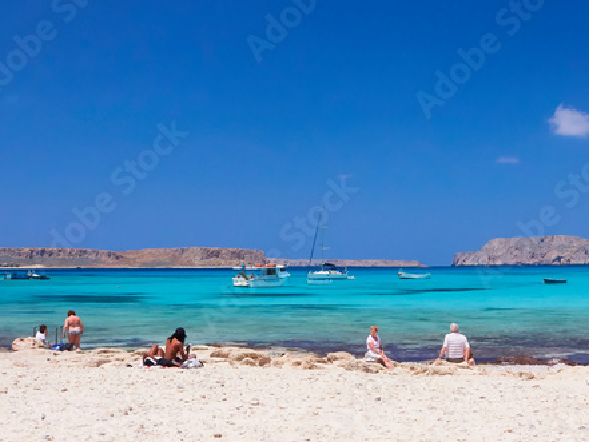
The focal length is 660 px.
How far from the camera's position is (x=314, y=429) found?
372 inches

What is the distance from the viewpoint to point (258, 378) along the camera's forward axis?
13855mm

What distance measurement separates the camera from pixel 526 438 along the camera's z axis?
28.2ft

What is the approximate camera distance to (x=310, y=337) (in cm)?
3075

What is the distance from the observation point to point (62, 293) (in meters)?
84.6

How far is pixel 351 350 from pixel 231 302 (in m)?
33.6

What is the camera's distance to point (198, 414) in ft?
34.5

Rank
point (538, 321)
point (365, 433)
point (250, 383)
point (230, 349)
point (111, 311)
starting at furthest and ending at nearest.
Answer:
point (111, 311) > point (538, 321) > point (230, 349) > point (250, 383) > point (365, 433)

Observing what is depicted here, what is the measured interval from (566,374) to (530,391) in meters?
2.90

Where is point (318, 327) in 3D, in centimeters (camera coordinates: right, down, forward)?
(142, 576, 3507)

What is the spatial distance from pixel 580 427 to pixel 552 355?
48.7ft

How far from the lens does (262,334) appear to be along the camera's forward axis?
106ft

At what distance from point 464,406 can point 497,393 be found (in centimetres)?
147

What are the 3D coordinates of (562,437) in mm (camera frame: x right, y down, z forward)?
(3746, 3039, 8610)

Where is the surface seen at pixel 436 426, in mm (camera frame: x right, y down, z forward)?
(2105, 3058, 9409)

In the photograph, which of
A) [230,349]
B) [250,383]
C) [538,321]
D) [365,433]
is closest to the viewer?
[365,433]

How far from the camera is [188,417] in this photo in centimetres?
1037

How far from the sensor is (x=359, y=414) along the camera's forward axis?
33.9 ft

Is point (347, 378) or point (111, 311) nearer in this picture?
point (347, 378)

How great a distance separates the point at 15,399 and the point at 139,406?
2.34 metres

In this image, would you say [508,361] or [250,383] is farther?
[508,361]

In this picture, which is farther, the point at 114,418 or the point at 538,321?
the point at 538,321

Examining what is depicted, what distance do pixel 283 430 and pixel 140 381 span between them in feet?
17.3
